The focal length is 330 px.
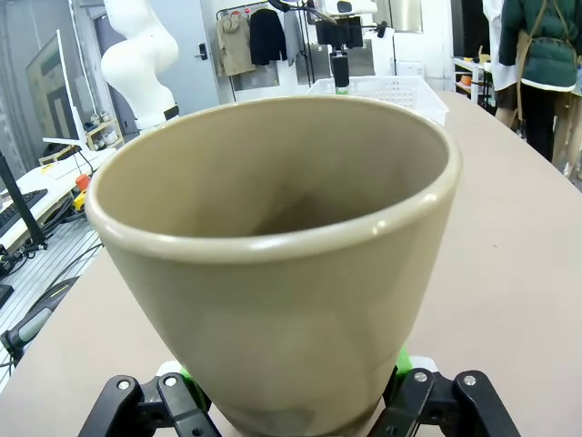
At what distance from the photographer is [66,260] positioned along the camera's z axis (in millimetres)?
597

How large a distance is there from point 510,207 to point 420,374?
28.8 centimetres

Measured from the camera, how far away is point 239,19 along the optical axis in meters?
3.103

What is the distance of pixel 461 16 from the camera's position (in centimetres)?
280.7

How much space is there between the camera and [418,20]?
9.618 feet

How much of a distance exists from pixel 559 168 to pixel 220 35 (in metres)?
3.447

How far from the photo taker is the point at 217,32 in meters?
3.166

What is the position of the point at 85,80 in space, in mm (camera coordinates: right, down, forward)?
(-2233, -1573, 2784)

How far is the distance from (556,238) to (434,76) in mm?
3736

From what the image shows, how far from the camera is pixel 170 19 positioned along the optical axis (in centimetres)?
295.6

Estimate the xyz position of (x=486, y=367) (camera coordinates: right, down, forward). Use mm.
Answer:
(121, 88, 170)

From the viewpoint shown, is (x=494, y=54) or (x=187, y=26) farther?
(x=187, y=26)

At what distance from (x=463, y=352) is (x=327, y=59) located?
376.1cm

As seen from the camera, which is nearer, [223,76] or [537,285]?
[537,285]

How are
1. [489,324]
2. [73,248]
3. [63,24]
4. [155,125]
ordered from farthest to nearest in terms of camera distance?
[63,24] > [155,125] > [73,248] > [489,324]

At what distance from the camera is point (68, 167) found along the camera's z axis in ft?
3.174

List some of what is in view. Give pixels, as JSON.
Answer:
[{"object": "cup", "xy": [274, 272]}]

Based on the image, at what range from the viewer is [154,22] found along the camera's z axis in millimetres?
618
